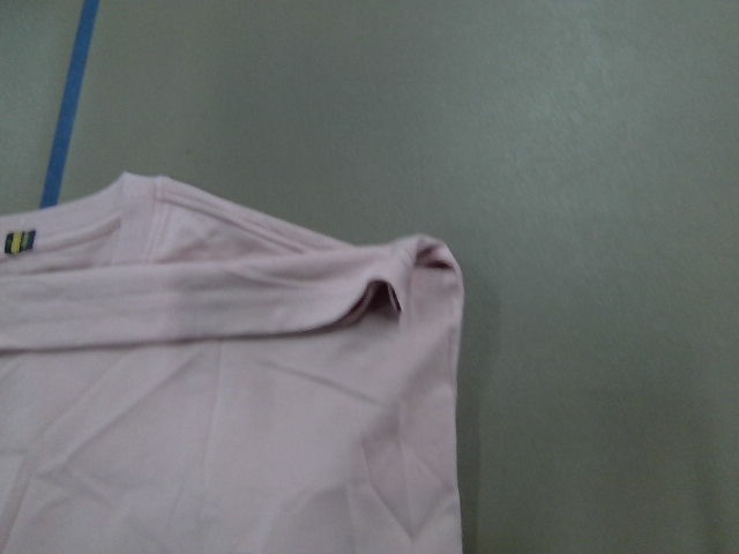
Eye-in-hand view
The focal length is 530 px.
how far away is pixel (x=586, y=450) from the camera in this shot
21.9 cm
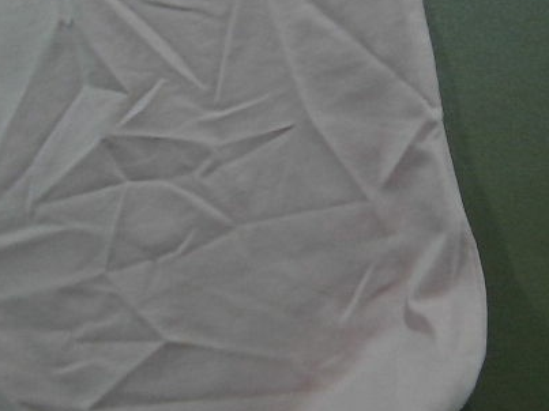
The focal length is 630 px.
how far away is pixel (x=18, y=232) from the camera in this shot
20.0 cm
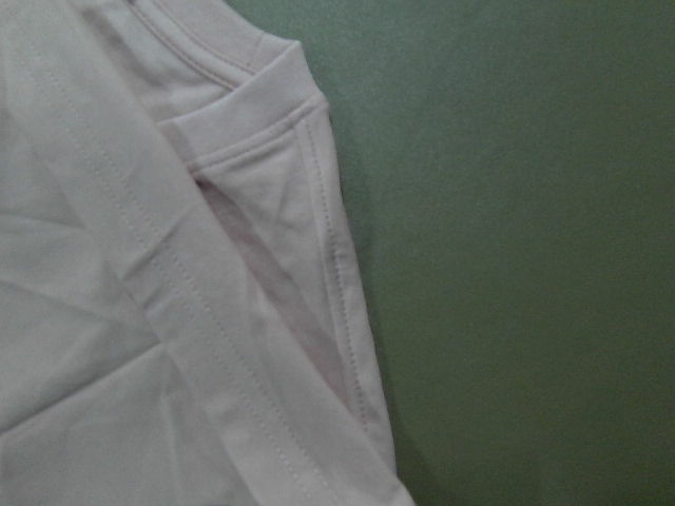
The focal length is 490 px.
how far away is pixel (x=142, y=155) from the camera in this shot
15.8 cm
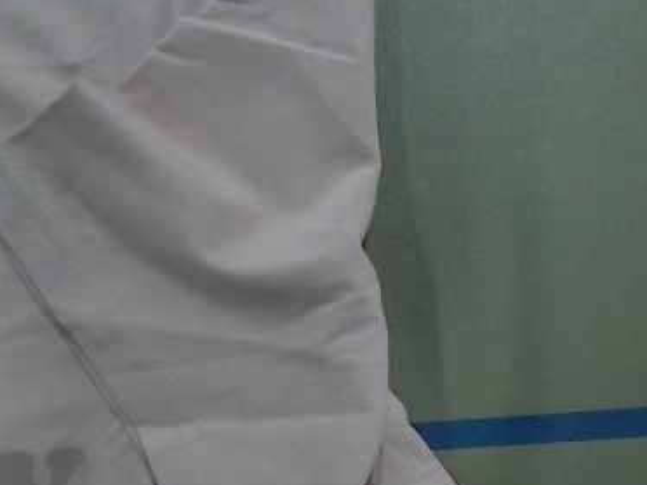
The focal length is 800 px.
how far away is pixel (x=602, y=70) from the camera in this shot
27.0 cm
